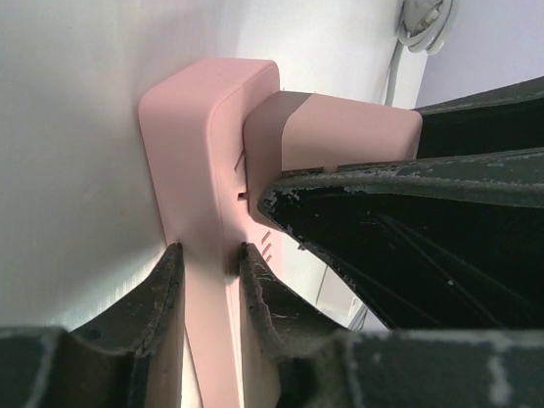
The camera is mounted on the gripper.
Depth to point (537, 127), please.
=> Estimated at 11.6 centimetres.
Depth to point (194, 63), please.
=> Estimated at 13.8 centimetres.
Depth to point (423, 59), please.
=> Estimated at 59.8 centimetres.
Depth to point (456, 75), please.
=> Estimated at 66.3 centimetres.
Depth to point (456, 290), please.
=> Estimated at 10.6 centimetres.
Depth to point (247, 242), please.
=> Estimated at 14.3 centimetres.
